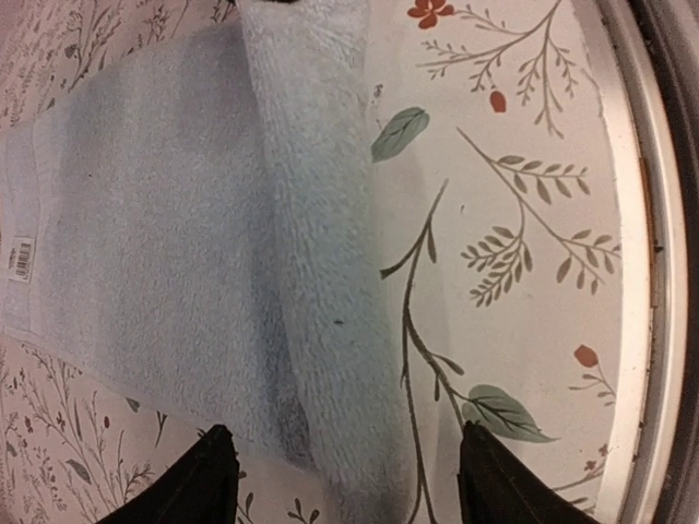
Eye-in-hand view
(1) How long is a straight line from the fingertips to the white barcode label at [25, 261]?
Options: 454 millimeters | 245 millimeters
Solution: 245 millimeters
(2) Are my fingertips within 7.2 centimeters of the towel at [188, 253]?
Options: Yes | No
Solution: No
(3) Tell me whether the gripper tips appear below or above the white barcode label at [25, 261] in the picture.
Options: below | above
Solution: below
